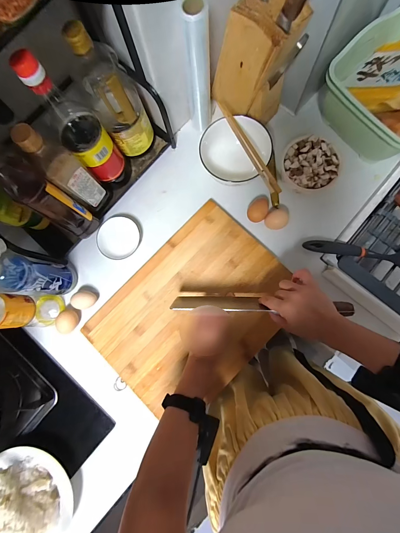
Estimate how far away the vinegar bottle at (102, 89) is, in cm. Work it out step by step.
Opposite edges: (75, 20), (142, 154)
Real size ≈ 28.1 cm
Size in the image = √((142 − 75)² + (154 − 20)²) = 150 px
Focal length ≈ 250 px
Distance from the camera = focal length × real size / size in the image = 250 × 28.1 / 150 = 46.8 cm
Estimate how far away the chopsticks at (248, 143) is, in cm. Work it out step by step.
Opposite edges: (222, 102), (277, 193)
Real size ≈ 22.3 cm
Size in the image = √((277 − 222)² + (193 − 102)²) = 106 px
Distance from the camera = focal length × real size / size in the image = 250 × 22.3 / 106 = 52.6 cm
